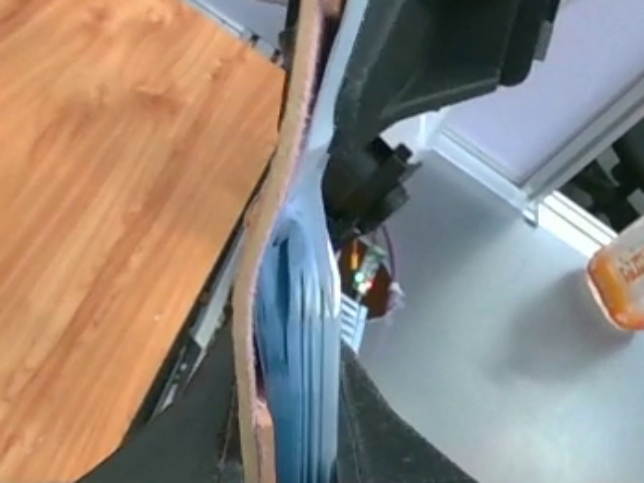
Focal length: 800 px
[request] Work out how far point column 445, row 291 is from the camera's viewpoint. I need it in m. No need to be exact. Digits only.
[reply] 0.78
[request] How far into the scene is point column 167, row 148, counting from the camera (m)? No need to be exact. Digits only.
[reply] 0.68
[request] depth of point column 56, row 193
I need it in m. No need to be exact. Digits only.
[reply] 0.59
[request] which is nearer, point column 304, row 422 or point column 193, row 30
[reply] point column 304, row 422
[request] Give an estimate of the distance between point column 245, row 30 and point column 167, row 148. I need it in m. No need to be exact. Digits only.
[reply] 0.26
